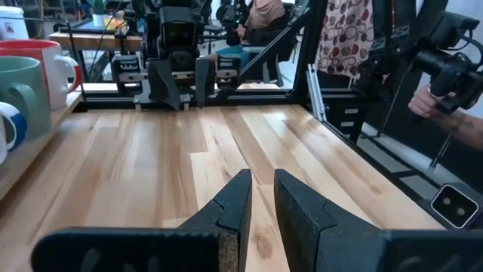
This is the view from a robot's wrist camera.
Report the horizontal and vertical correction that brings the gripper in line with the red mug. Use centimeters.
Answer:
Needs 31.9 cm to the left and 5.5 cm up to point at the red mug.
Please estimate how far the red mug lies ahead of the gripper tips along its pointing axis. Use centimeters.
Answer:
Approx. 30.0 cm.
